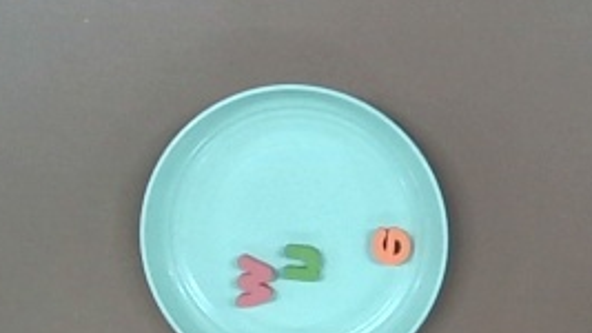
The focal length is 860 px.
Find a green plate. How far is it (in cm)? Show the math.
Location: (291, 143)
Edges: (140, 237), (448, 237)
Size in pixels = 448 - 140 = 308 px
Actual size ~ 20.0 cm
Distance from the camera = focal length * actual size / size in pixels = 860 * 20.0 / 308 = 55.8 cm
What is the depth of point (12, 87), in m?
0.571
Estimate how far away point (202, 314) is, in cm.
58.0
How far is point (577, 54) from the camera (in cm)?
55.3
